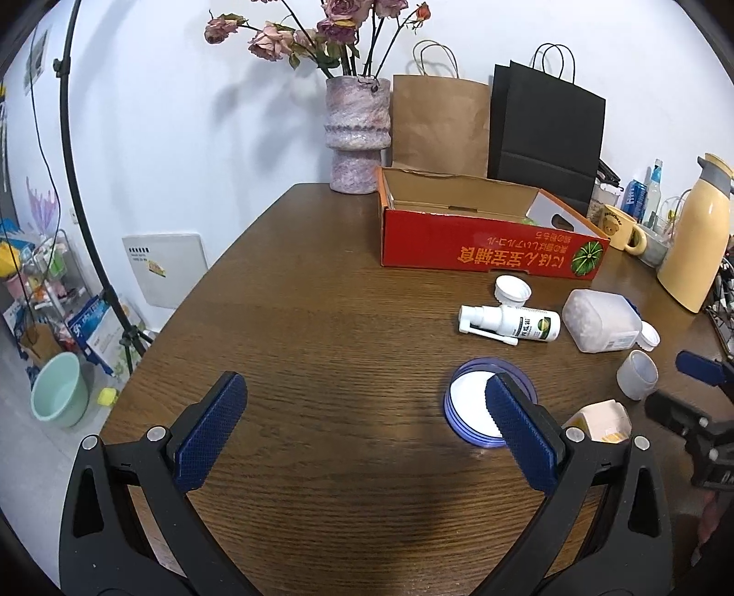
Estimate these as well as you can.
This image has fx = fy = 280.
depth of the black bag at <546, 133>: 41.2cm
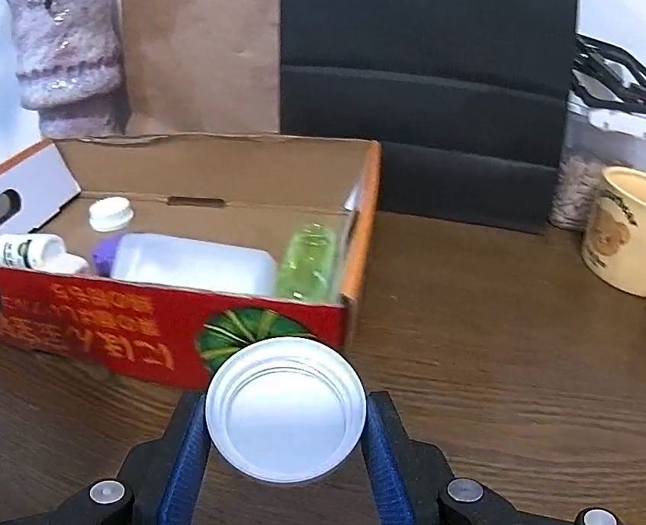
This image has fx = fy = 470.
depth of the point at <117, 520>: 6.5cm
